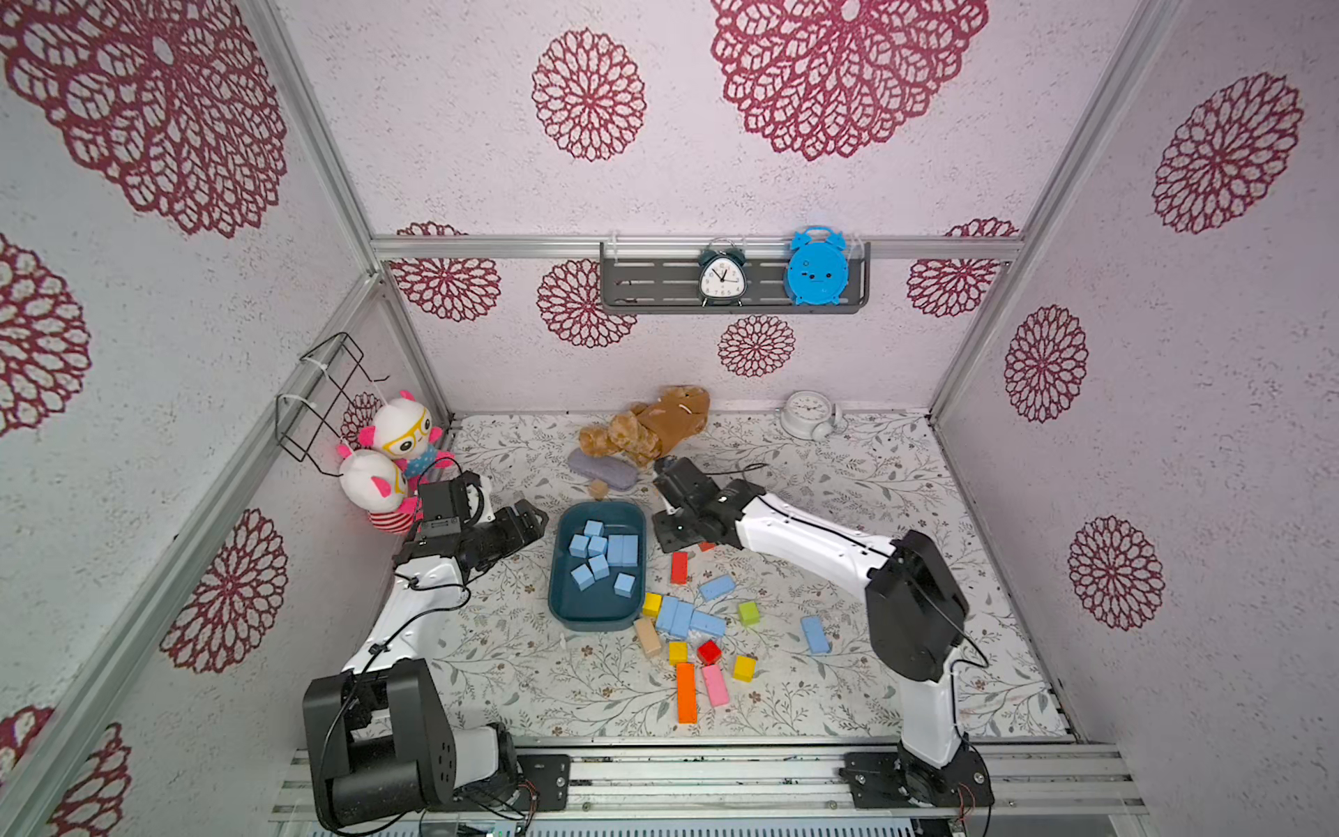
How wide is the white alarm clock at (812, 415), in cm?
14.3
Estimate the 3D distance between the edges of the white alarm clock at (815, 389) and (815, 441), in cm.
13.6
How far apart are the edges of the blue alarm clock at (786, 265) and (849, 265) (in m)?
0.109
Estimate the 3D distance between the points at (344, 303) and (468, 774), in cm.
78.0
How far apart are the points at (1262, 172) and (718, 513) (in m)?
0.732
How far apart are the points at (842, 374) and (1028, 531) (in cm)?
49.1
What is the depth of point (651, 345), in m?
1.139
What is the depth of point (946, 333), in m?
1.119
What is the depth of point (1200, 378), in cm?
66.2
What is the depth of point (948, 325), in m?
1.106
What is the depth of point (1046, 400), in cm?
93.5
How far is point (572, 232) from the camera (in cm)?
94.6
